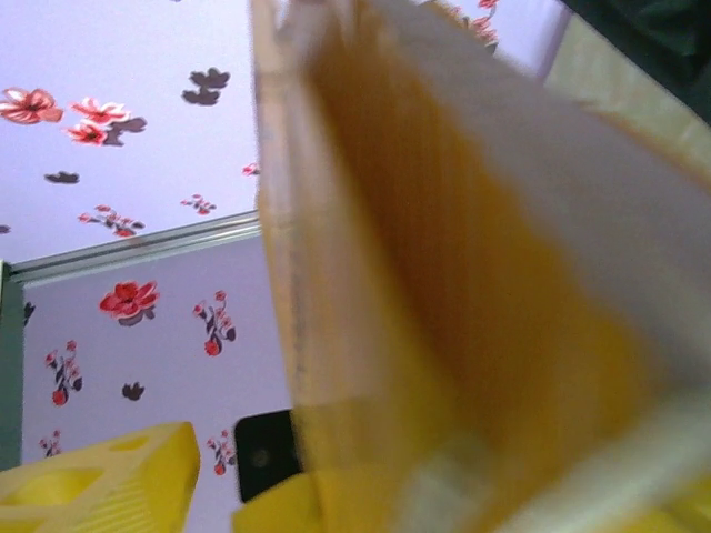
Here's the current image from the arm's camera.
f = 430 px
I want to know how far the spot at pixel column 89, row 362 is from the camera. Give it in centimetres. Its depth is about 77.2 cm.
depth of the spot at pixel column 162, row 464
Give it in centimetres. I'd say 7.7 cm.
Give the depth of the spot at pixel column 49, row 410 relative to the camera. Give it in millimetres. I'd say 757 mm.
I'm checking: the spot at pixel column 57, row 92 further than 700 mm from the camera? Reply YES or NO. NO.
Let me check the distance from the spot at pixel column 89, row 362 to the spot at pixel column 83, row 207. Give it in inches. roughly 11.3 in
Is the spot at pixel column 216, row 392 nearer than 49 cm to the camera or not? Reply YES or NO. NO.
